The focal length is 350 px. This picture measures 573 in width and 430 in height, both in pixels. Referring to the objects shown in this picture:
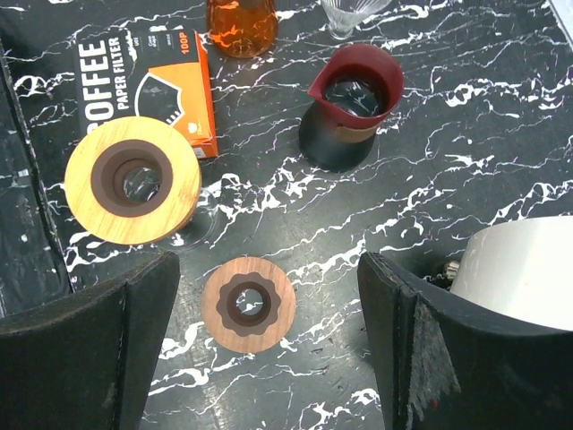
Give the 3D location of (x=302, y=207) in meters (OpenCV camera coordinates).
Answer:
(0.018, -0.013, 0.418)

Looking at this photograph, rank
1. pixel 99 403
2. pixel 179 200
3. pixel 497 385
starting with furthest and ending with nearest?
pixel 179 200 → pixel 99 403 → pixel 497 385

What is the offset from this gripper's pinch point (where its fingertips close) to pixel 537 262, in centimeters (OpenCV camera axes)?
(17.9, 1.3, 8.9)

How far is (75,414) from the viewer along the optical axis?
0.074 metres

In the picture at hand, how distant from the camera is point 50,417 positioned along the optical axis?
6.8 centimetres

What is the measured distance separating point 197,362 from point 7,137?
0.345 m

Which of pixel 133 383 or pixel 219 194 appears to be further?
pixel 219 194

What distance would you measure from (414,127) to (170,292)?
0.396m

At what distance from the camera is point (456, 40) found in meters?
0.466

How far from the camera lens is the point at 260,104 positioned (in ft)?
1.426

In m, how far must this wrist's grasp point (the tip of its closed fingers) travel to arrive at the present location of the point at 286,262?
0.260

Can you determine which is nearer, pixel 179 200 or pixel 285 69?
pixel 179 200

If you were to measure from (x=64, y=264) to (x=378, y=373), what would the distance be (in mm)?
396

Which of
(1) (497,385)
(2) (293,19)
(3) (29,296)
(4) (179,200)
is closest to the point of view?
(1) (497,385)

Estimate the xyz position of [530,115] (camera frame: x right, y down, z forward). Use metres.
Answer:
(0.319, -0.135, 0.456)

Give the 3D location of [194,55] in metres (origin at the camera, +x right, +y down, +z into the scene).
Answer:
(-0.100, -0.176, 0.380)

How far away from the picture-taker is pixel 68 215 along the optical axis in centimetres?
39.9

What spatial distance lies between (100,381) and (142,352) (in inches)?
0.99

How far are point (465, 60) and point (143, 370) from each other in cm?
51.9

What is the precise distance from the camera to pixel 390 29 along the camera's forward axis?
18.22 inches

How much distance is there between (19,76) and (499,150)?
60.1 centimetres

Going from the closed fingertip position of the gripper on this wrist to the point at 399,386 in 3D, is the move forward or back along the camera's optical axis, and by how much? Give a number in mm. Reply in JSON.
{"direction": "back", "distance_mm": 50}

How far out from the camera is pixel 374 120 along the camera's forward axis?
0.308 metres

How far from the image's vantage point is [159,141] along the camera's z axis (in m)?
0.270

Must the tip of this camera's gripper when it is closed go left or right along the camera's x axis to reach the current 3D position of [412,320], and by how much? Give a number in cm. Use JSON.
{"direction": "right", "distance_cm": 4.0}

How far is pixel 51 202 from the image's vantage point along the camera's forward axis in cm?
40.0
